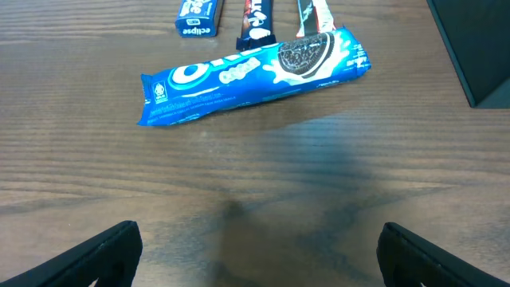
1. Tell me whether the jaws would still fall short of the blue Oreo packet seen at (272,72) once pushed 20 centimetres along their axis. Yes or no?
No
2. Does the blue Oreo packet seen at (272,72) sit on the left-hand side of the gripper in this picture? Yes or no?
No
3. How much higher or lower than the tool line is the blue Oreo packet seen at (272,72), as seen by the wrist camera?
Up: 4 centimetres
